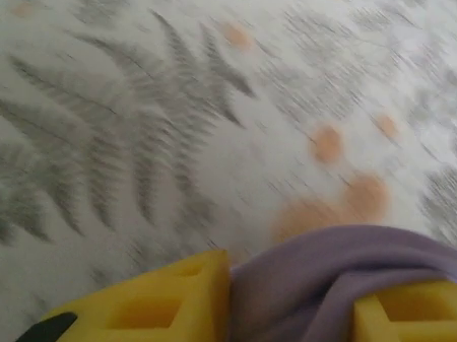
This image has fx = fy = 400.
Of two statements, 'the purple cloth at (316, 282) is left of the centre' and 'the purple cloth at (316, 282) is right of the centre', which is false, the second or the first?
the first
Suppose you trimmed away the left half of the picture. Would most of the purple cloth at (316, 282) remain?
yes
